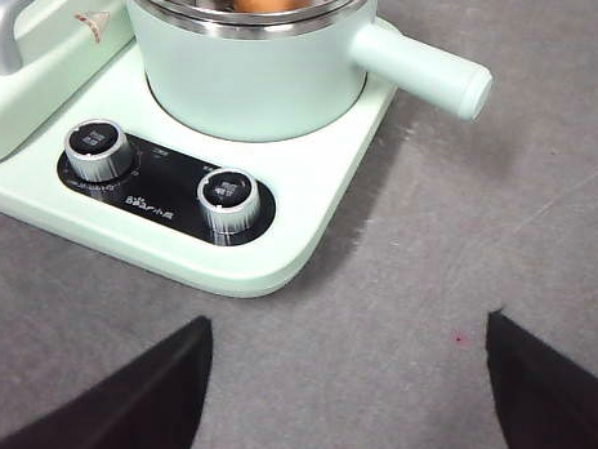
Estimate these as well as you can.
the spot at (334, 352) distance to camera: 34.7 centimeters.
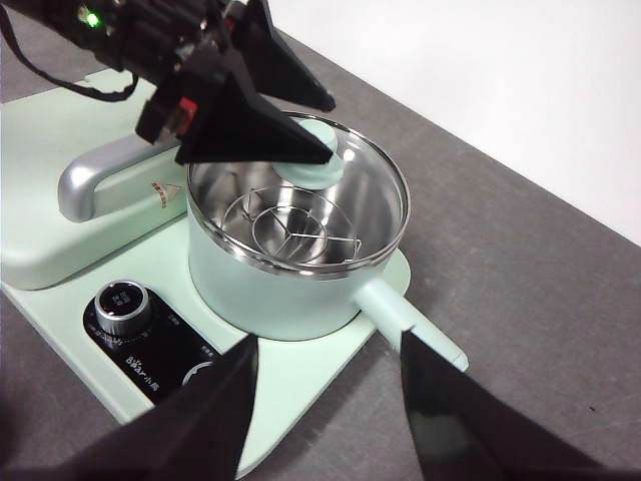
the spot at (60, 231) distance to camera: 30.9 centimeters.
